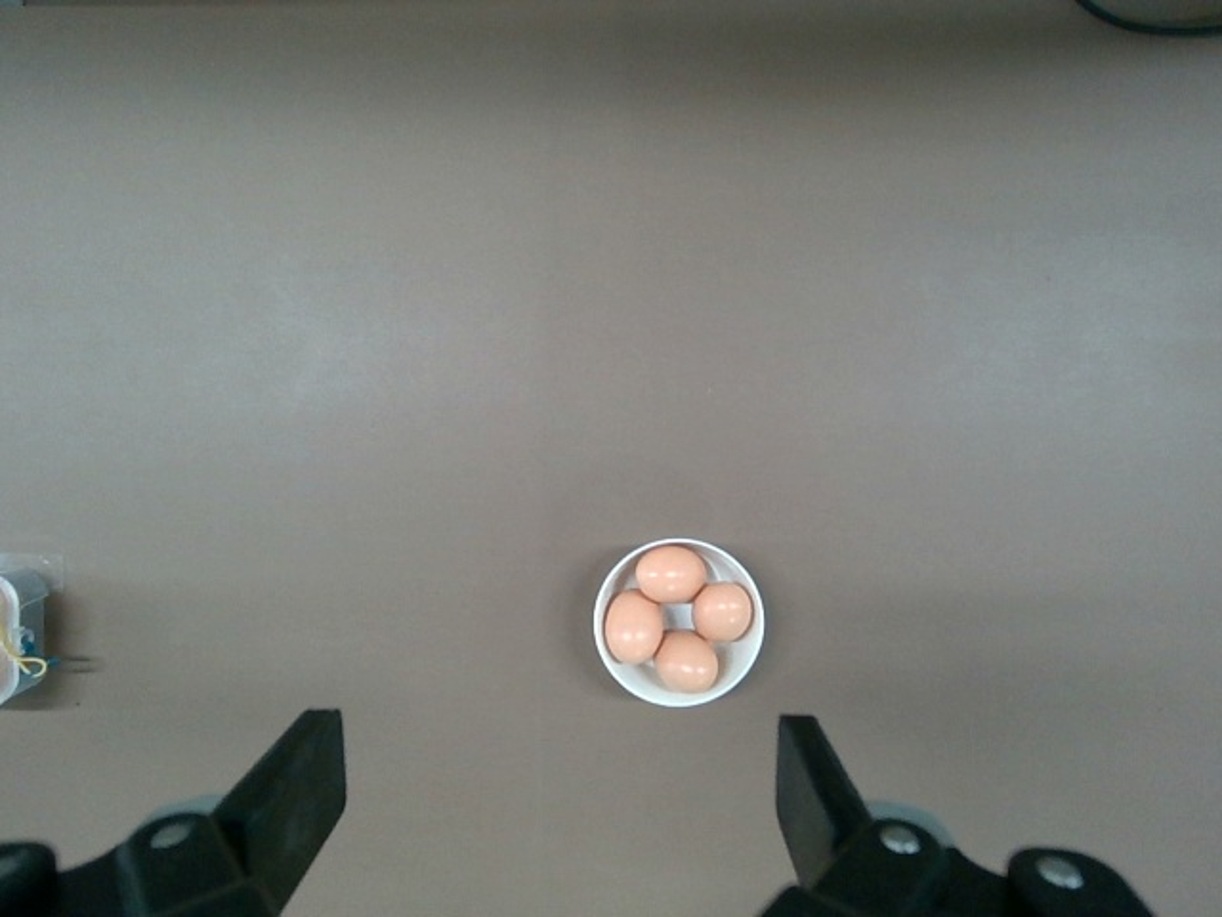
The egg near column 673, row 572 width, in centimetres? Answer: 4.9 cm, roughly.
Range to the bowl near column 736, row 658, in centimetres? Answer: Looks like 52.9 cm.
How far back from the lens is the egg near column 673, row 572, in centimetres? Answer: Estimated at 52.0 cm.
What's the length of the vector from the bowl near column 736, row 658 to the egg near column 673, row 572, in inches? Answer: The distance is about 3.1 in.
